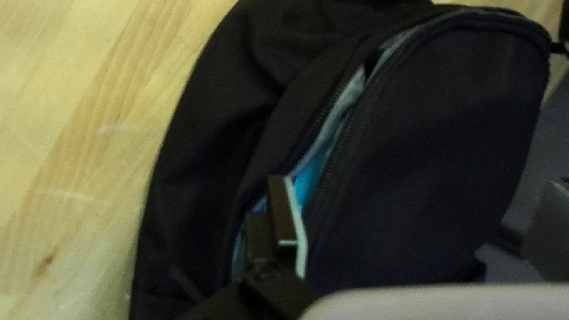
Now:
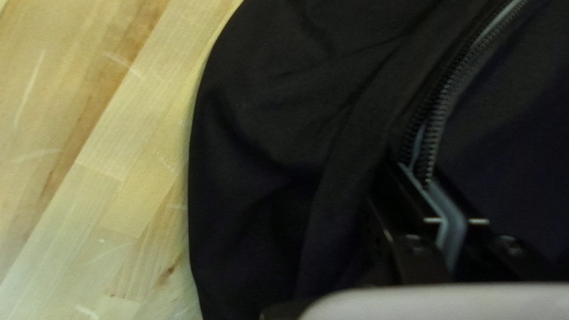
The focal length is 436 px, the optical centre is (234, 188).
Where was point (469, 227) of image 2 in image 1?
moved
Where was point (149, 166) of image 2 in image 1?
[9, 147]
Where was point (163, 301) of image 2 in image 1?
[45, 293]
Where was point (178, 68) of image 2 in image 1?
[33, 40]
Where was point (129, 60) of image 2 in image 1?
out of view
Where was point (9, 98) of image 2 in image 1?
out of view
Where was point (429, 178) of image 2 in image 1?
moved
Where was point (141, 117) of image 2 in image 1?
out of view
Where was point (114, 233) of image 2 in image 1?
out of view
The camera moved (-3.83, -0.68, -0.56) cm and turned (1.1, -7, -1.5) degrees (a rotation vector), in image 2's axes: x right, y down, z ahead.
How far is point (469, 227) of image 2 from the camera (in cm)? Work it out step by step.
In image 1: it moved, so can't triangulate
Depth ≈ 12.8 cm
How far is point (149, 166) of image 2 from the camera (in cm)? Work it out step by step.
In image 1: (9, 147)
Lens distortion: small
With the camera's turn undone = (9, 147) rotated by (-1.1, 7, 1.5) degrees = (74, 152)
Shift in x = 74 − 149 = -75 px
Pixels from centre = 74 − 234 = -160 px
Depth = (focal length × move right − pixels from centre × move ahead) ÷ shift = (436 × (-3.83) − (-160) × (-0.56)) ÷ (-75) = (-1669.88 − 89.6) ÷ (-75) = -1759.48 ÷ (-75) = 23.5 cm
